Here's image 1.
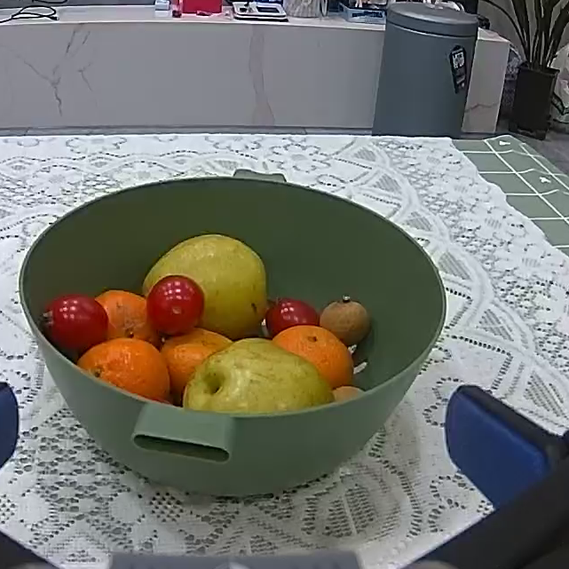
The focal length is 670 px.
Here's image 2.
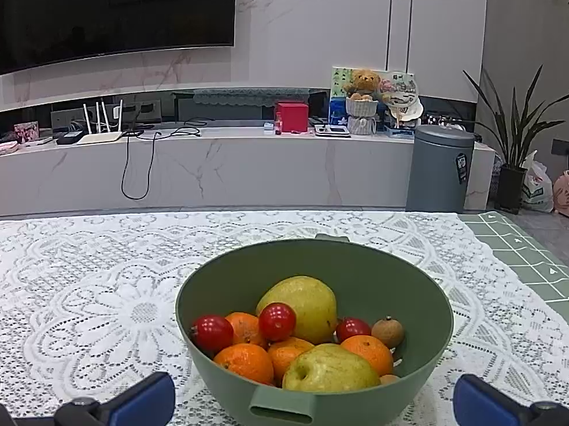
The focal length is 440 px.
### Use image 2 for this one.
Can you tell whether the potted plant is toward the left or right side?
right

